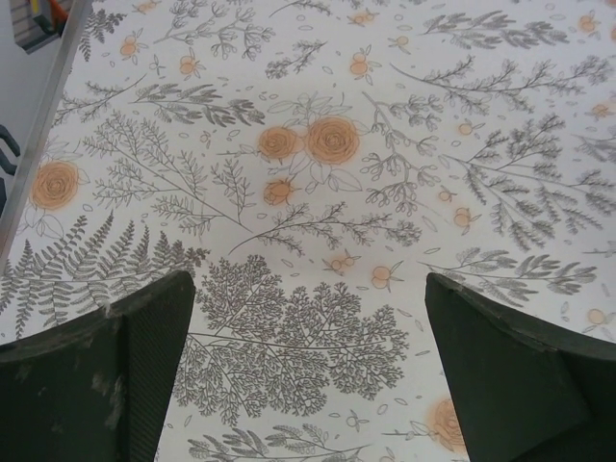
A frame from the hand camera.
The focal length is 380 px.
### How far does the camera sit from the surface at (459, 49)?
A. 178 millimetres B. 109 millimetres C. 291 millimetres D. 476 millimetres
C

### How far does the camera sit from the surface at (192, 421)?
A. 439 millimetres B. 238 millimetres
B

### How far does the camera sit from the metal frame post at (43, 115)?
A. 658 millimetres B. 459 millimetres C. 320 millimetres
C

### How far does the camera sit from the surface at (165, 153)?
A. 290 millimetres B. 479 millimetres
A

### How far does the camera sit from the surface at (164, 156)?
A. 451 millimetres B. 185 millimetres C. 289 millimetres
C

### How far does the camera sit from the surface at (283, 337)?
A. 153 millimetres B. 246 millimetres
B

